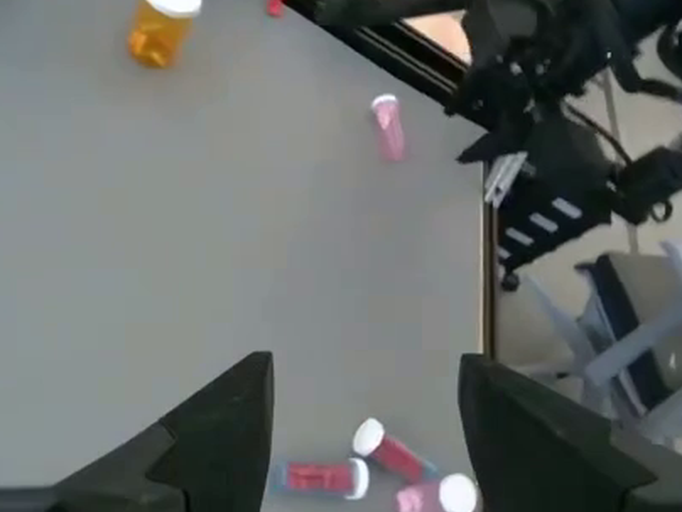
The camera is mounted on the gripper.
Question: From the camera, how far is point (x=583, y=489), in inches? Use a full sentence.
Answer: Point (x=583, y=489) appears at a camera distance of 2.6 in.

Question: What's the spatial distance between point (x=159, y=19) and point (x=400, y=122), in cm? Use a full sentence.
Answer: Measured in 3D, the distance from point (x=159, y=19) to point (x=400, y=122) is 26.6 cm.

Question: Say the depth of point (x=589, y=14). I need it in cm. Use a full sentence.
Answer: Point (x=589, y=14) sits 36.0 cm from the camera.

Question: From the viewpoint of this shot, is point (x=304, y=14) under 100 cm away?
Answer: Yes.

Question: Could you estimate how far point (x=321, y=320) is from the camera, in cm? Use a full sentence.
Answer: In camera coordinates, point (x=321, y=320) has a depth of 42.8 cm.

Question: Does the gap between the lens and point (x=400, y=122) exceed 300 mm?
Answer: Yes.

